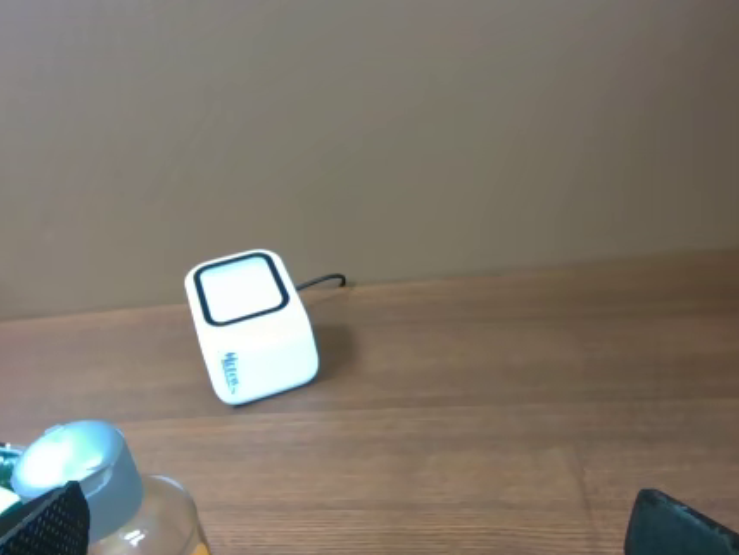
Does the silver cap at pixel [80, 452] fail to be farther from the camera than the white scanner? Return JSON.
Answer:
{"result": "yes"}
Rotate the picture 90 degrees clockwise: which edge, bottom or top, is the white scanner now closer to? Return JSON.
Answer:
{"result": "top"}
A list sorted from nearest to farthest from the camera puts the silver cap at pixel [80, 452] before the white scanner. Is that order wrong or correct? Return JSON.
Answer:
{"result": "correct"}
